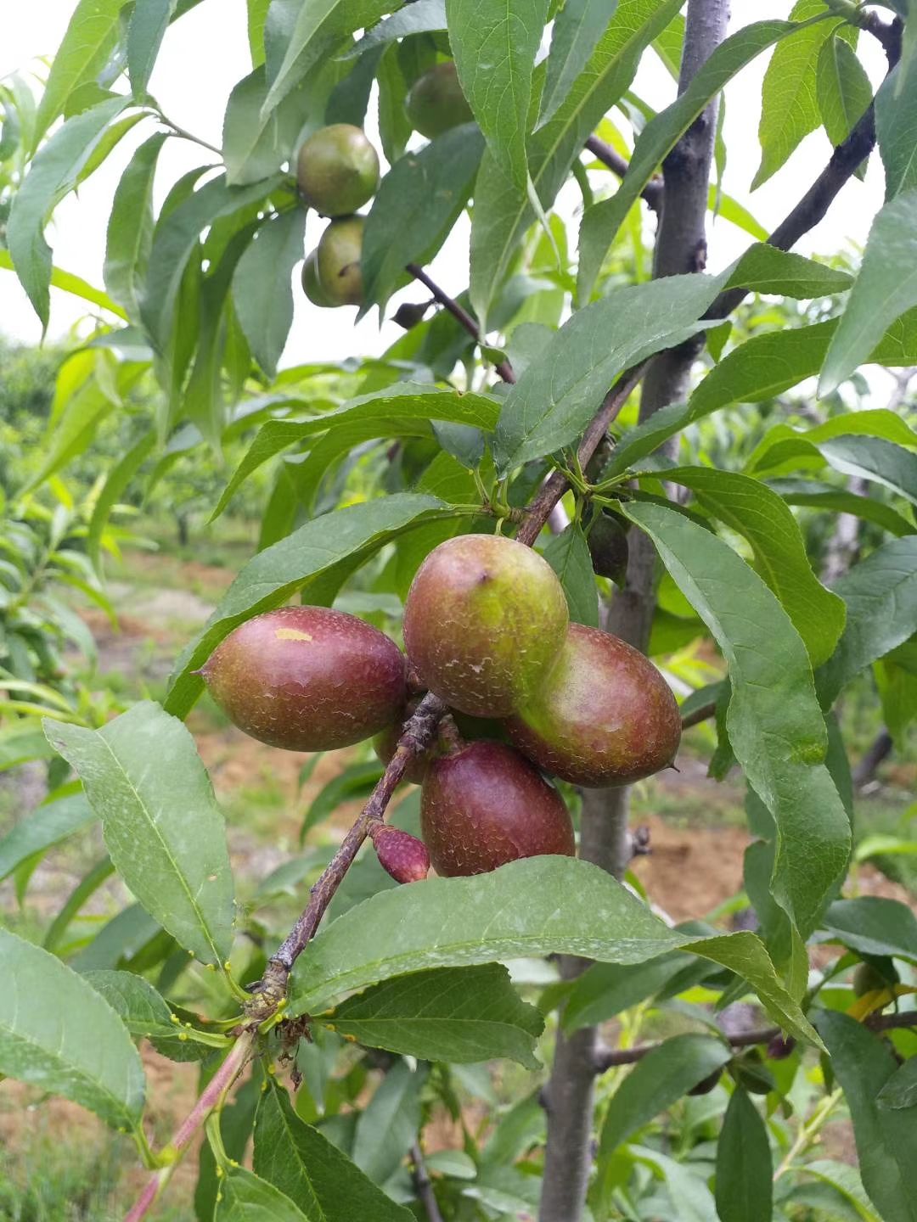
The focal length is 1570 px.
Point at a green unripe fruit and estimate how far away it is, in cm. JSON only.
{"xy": [307, 678], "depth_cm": 37.5}
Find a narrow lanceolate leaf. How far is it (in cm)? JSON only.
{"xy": [764, 709], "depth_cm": 35.3}
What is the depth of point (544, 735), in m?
0.373
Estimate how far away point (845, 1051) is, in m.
0.485
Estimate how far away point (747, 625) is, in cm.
35.4
